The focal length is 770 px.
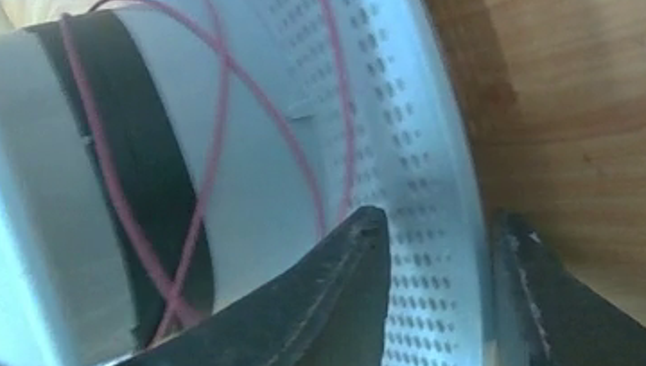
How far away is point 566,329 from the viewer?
0.08 m

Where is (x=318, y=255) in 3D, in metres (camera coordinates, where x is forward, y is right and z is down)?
(0.119, 0.000, 0.011)

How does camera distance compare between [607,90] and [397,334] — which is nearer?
[607,90]

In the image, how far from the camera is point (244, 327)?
0.09 metres

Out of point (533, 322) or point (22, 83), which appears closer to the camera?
point (533, 322)

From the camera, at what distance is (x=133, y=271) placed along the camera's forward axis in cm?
17.0

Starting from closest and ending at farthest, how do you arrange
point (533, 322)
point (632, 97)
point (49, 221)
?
point (533, 322) < point (632, 97) < point (49, 221)

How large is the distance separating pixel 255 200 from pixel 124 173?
0.092 ft

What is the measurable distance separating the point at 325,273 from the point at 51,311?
7.3 cm

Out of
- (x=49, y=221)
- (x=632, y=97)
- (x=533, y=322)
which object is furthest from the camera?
(x=49, y=221)

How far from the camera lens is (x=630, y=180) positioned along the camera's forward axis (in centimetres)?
11.6

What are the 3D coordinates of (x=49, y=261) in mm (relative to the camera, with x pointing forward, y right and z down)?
(161, -51, 15)

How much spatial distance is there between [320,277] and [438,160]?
3.7 cm

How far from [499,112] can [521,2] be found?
23 mm

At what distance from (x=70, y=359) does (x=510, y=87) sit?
100mm

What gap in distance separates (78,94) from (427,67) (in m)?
0.08

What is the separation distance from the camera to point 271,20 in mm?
180

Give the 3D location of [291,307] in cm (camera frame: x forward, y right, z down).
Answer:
(9.8, -0.3, 1.5)

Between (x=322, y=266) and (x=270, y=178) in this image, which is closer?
(x=322, y=266)

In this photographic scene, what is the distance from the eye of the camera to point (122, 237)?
0.17 metres

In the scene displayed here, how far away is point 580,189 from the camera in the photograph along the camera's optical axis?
4.99 inches

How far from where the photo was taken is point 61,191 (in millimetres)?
164

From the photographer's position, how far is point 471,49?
0.14 metres
